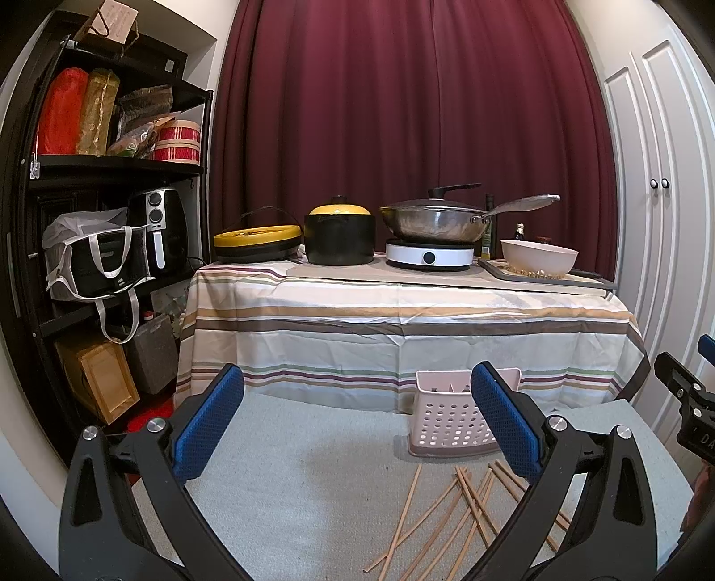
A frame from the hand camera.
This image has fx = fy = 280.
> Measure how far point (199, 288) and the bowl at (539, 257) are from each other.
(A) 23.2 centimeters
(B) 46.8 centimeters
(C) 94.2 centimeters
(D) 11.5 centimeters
(C)
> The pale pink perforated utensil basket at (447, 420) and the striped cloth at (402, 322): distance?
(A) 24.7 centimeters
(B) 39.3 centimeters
(A)
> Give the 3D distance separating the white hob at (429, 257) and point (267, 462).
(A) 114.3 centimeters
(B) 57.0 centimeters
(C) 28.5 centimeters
(B)
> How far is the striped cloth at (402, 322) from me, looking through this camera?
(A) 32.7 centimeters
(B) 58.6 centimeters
(B)
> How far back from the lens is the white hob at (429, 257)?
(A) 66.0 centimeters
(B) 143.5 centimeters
(A)
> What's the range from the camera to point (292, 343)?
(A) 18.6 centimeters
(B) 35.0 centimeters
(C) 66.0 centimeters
(C)
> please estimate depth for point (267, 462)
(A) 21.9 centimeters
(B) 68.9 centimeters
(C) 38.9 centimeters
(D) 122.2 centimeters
(C)
